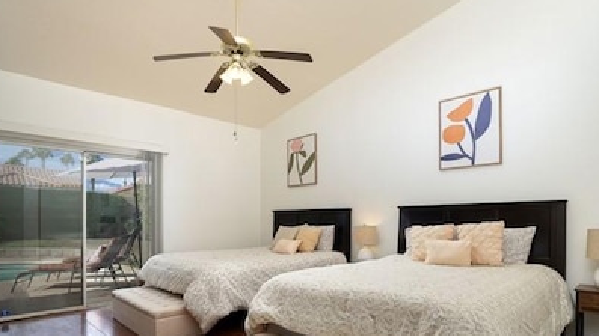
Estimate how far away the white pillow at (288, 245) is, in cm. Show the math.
Opposite edges: (273, 246), (299, 247)
Physical size ≈ 33.2 cm
Size in pixels = sqrt((299 - 273)^2 + (247 - 246)^2) = 26 px
Focal length ≈ 340 px
Depth = focal length * physical size / size in pixels = 340 * 33.2 / 26 = 434.2 cm
